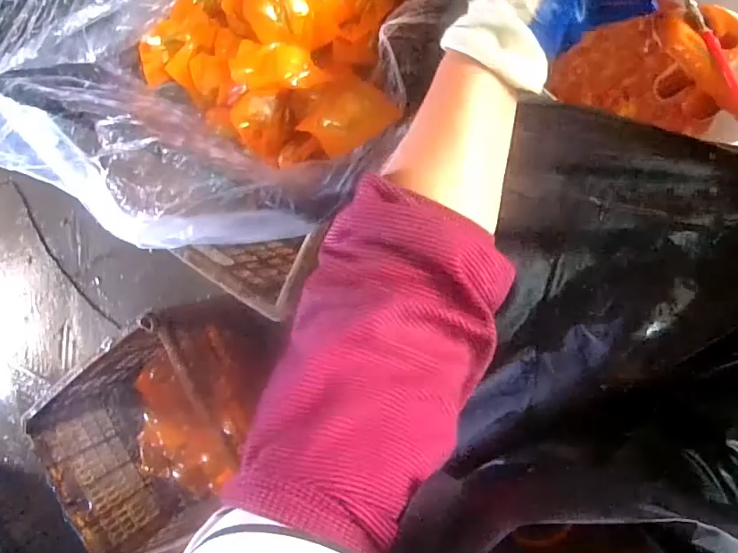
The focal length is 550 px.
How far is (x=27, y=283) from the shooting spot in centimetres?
108.4

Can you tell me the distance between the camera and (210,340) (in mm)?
787

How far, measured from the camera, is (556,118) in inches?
12.98

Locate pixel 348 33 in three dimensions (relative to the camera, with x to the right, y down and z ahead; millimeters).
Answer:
(-34, -254, 546)

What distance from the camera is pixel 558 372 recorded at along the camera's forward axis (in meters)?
0.35

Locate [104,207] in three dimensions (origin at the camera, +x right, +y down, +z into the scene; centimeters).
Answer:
(-24.6, -6.0, 45.9)

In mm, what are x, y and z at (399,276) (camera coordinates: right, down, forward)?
(15, 0, 275)

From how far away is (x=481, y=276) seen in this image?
0.28 m

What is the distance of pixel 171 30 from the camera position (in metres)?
0.59

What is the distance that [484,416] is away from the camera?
362 mm

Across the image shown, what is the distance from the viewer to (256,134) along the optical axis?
1.888ft

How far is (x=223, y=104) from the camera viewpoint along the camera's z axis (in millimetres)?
600
